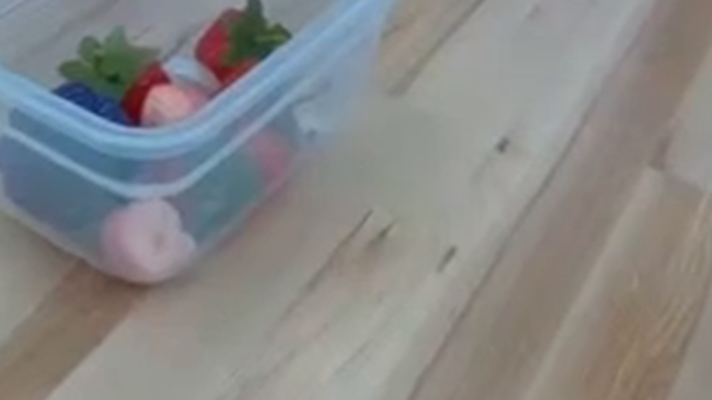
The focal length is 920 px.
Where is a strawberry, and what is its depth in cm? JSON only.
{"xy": [242, 38], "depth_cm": 38.8}
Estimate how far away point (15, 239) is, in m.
0.336
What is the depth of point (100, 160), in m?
0.264
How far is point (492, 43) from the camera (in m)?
0.452
